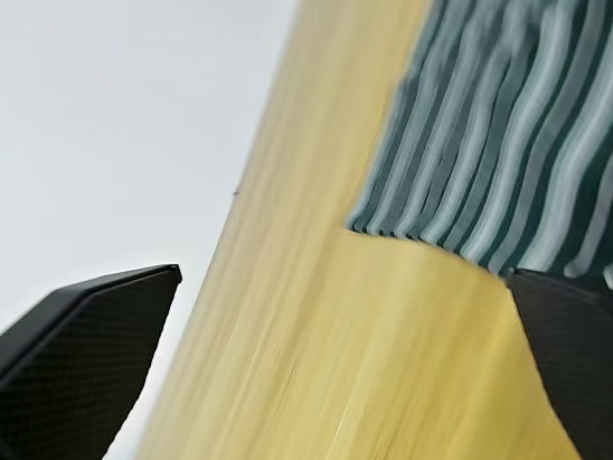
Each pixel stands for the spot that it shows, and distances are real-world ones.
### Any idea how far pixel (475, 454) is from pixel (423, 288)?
~10.1 cm

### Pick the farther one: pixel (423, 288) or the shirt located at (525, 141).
pixel (423, 288)

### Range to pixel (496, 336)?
~17.7 cm

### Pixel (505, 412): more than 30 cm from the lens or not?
no

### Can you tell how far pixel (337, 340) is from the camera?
~29.5 cm

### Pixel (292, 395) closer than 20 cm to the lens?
no

